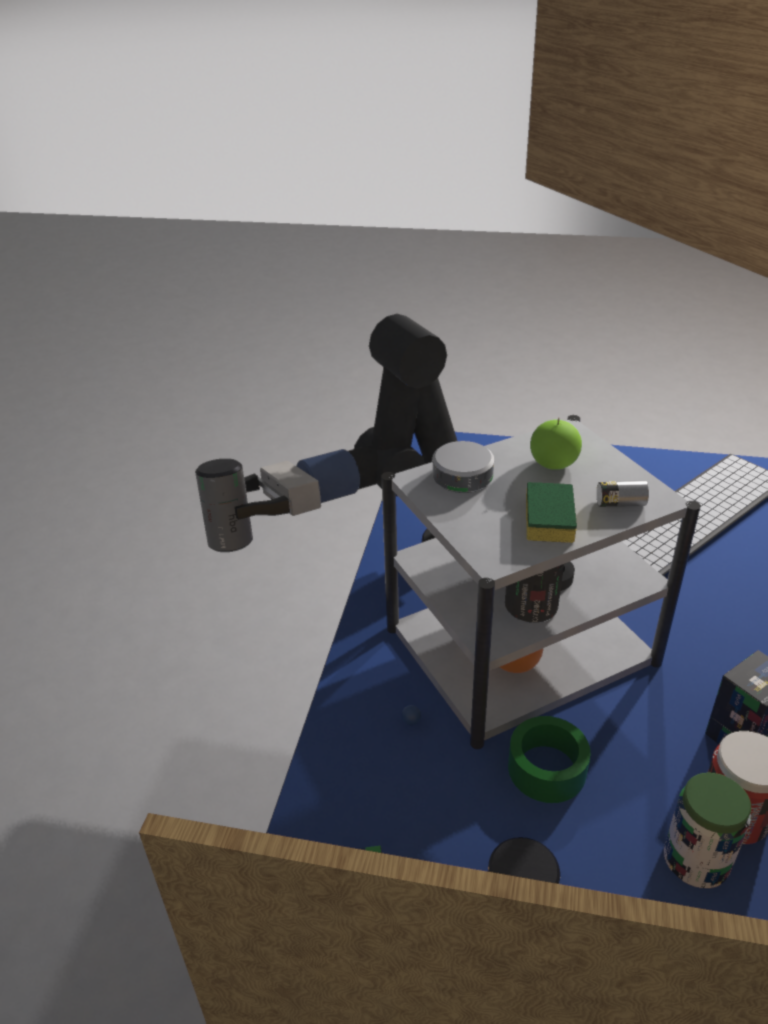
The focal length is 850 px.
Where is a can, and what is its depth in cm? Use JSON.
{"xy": [221, 504], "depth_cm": 118.1}
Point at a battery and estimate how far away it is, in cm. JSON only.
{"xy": [622, 493], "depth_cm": 110.5}
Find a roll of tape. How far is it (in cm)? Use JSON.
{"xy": [558, 740], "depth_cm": 117.2}
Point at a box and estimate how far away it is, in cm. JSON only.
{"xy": [741, 700], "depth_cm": 111.4}
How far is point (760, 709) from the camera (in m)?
1.092
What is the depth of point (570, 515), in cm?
106.9
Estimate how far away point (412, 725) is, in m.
1.224
